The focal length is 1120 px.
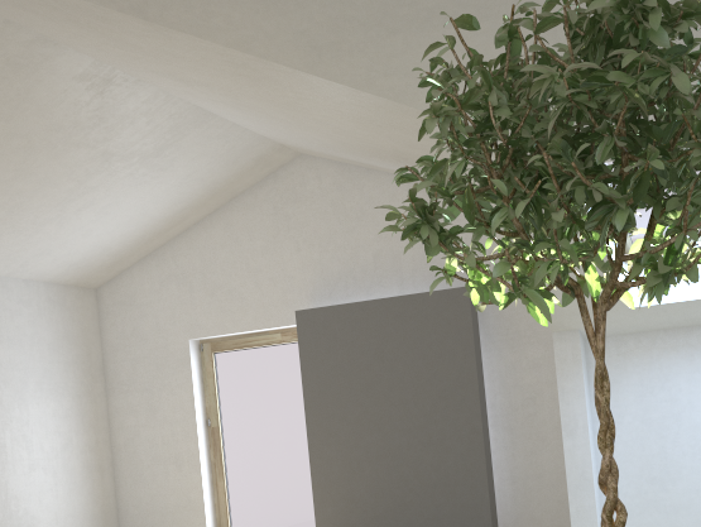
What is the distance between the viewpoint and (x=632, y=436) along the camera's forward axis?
8.20 meters

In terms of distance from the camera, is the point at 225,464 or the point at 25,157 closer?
the point at 25,157

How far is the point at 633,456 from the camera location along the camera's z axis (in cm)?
818

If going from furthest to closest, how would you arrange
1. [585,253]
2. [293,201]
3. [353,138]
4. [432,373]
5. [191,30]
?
[293,201] > [432,373] > [353,138] > [191,30] > [585,253]

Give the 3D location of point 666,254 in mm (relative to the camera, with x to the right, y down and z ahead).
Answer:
(607, -16, 2167)

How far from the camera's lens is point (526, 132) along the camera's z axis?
2168 mm

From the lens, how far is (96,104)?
26.5 ft

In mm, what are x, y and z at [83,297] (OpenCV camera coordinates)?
(-2575, 337, 10954)

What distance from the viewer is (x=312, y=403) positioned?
9809 millimetres

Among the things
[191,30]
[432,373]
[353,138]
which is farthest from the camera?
[432,373]

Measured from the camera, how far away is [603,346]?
7.55 ft

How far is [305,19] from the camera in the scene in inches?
216

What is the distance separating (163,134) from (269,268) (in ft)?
6.50

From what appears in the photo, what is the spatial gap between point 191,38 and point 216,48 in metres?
0.15

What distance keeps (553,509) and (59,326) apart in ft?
15.9

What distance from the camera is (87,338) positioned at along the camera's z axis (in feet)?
35.7

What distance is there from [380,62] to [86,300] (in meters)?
6.06

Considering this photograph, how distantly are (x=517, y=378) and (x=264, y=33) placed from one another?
15.5 feet

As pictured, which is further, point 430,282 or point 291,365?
point 291,365

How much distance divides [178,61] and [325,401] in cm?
398

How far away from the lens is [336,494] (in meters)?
9.63

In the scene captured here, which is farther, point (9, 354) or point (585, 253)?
point (9, 354)

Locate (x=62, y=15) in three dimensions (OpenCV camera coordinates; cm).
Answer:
(-149, -127, 610)
